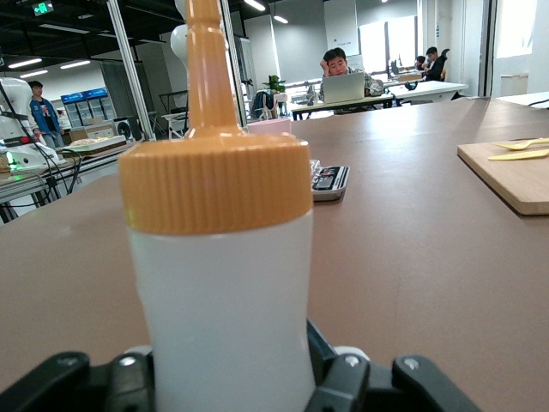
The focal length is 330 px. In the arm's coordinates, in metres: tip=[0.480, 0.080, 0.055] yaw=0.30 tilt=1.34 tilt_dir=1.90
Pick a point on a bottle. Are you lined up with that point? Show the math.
Bottle: at (218, 283)
Where the gripper would land if lowered straight down: below the image
Offset right in the image ≈ 0.008 m
Offset up in the image ≈ -0.068 m, after correcting for the viewing angle (in raw pixels, the point is above the landing spot)
Image right, in the arm's axes = (cos(yaw), sin(yaw)) = (cos(0.30), sin(0.30)) = (0.955, 0.296)
Image up, in the arm's axes = (-sin(yaw), cos(yaw)) = (-0.296, 0.955)
Move = offset right × image right + offset up × image up = 0.008 × (0.955, 0.296) + (-0.068) × (-0.296, 0.955) = (0.028, -0.063) m
Target = tip + move = (0.480, 0.080) + (0.028, -0.063) = (0.508, 0.017) m
Distance to move = √(0.028² + (-0.063)²) = 0.069 m
Lined up (within 0.02 m)? 0.069 ≥ 0.02, so no
